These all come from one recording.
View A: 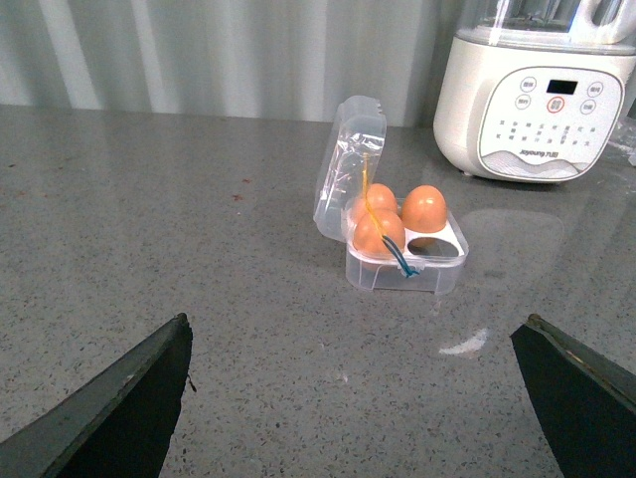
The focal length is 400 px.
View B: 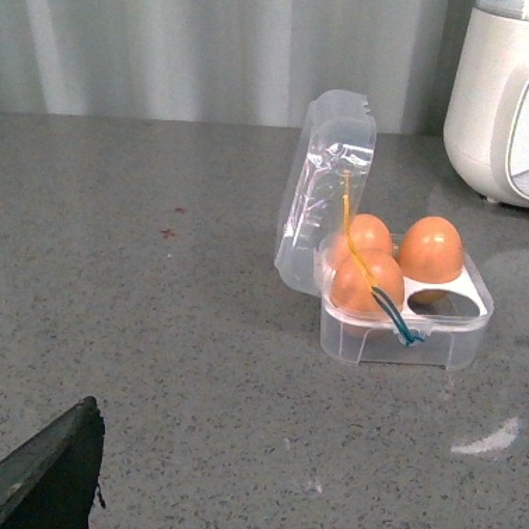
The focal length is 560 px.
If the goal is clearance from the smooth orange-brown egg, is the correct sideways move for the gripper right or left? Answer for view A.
Left

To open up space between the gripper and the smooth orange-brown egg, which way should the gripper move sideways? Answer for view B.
Left

